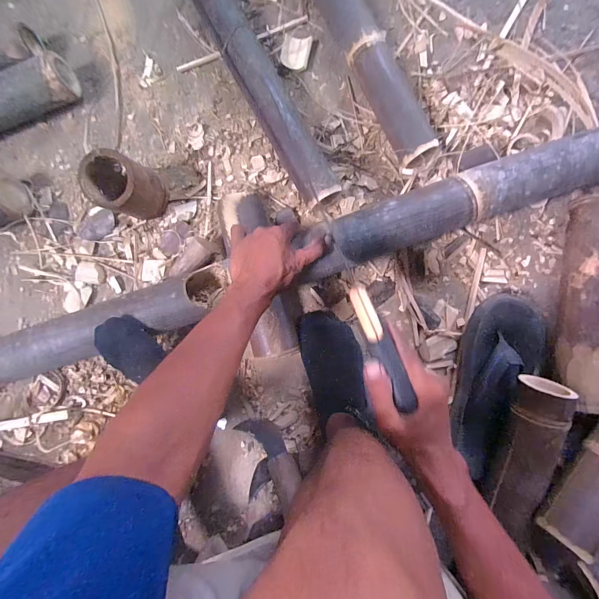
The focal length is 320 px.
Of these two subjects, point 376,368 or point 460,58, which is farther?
point 460,58

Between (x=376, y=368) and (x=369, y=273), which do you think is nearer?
(x=376, y=368)

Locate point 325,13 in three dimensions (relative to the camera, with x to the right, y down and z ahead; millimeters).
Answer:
(45, -498, 556)

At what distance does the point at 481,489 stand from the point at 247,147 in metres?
0.671

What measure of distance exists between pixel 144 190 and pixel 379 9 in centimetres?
51.7

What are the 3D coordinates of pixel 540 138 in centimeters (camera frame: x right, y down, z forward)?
(40.3, -27.0, 53.5)

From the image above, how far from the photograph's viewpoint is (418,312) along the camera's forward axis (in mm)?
535

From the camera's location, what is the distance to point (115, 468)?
236mm

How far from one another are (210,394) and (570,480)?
47.6 cm

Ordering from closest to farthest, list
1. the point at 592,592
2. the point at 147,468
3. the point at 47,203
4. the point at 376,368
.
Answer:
the point at 147,468, the point at 376,368, the point at 592,592, the point at 47,203

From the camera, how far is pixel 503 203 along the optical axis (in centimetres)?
46.1

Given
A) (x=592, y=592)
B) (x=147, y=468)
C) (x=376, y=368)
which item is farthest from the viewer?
(x=592, y=592)

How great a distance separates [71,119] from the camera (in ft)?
1.943

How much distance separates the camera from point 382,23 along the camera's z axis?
56.4cm

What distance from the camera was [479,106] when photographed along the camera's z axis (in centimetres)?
54.0

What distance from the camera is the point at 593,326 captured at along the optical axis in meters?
0.460

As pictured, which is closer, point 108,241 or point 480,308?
point 480,308

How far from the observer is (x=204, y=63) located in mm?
578

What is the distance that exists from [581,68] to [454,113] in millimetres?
225

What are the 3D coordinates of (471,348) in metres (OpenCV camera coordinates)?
(0.278, 0.079, 0.517)

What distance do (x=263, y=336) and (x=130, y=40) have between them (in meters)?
0.597

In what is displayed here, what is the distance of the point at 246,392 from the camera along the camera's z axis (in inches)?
22.70

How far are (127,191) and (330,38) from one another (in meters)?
0.445
